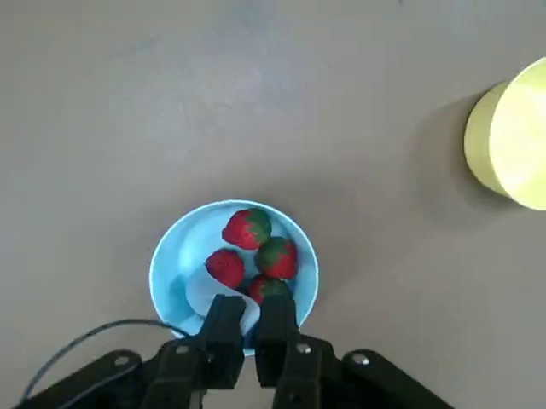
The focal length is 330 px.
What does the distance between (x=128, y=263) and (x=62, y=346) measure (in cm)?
8.9

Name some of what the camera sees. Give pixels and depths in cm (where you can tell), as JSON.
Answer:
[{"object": "blue bowl", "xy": [163, 255], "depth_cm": 23.1}, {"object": "pale spoon", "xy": [204, 296]}]

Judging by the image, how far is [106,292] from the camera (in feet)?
0.88

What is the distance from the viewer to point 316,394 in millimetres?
82

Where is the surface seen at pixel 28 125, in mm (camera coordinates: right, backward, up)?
(-183, -242, 61)

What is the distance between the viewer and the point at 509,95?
288mm

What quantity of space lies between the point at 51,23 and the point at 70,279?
19.1 centimetres

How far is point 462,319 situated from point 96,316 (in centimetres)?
33.4

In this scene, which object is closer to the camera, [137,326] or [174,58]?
[174,58]

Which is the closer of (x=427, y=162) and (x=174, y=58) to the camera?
(x=174, y=58)

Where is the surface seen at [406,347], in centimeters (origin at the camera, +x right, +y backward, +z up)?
(12.6, -31.5, -13.4)

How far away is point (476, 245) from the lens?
309 millimetres

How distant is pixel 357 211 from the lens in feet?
0.94

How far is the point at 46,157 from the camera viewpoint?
246 millimetres

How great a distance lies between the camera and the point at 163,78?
0.819 ft

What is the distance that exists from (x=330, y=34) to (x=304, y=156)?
0.324 feet

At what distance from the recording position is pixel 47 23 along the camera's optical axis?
23.4 cm

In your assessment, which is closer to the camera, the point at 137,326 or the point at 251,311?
the point at 251,311
